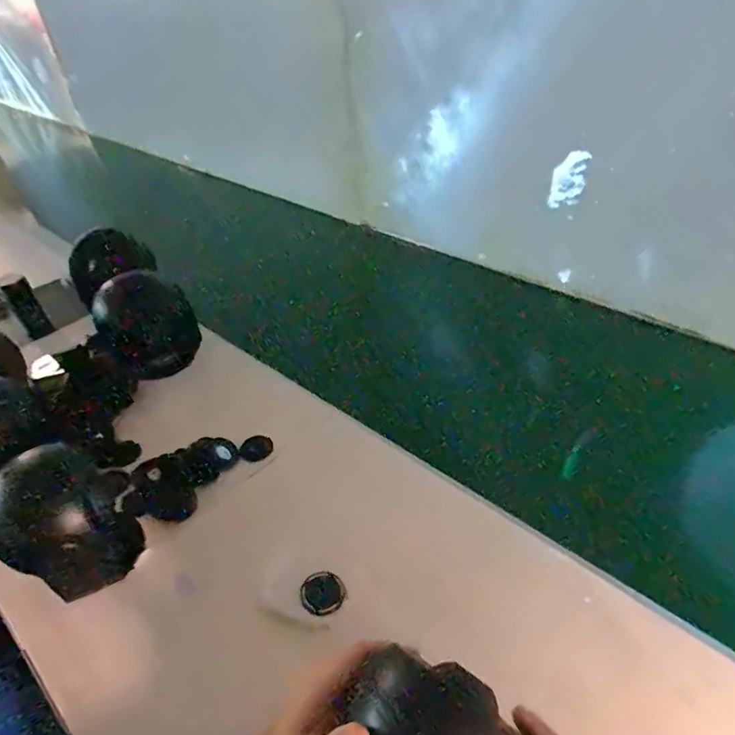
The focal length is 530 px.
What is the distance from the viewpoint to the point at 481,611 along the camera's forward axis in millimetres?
482

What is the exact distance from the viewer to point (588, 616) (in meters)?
0.45

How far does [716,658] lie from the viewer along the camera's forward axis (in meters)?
0.40

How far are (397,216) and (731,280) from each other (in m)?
0.53

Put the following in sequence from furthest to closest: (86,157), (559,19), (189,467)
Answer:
1. (86,157)
2. (559,19)
3. (189,467)

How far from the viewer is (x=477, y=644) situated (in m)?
0.47

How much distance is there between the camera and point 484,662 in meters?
0.46

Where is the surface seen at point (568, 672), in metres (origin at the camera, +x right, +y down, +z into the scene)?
(0.172, 0.260, 0.430)

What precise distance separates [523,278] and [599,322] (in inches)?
5.42

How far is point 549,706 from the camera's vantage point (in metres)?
0.42

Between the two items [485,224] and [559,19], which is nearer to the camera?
[559,19]

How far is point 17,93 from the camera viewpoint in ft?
7.13

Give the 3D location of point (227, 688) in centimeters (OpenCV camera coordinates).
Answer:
(-12.6, 29.0, 45.8)

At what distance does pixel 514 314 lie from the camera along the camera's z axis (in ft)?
2.90

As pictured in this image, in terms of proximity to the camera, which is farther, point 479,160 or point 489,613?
point 479,160

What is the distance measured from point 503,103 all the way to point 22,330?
810 mm

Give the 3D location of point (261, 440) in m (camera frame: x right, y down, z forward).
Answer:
(-0.122, 0.086, 0.610)

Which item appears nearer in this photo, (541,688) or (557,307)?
(541,688)

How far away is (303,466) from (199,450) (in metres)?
0.12

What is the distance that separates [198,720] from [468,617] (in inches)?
10.10

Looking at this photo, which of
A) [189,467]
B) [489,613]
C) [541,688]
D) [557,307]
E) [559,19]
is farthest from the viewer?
[557,307]

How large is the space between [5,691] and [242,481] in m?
0.33

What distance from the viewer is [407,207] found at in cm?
96.3
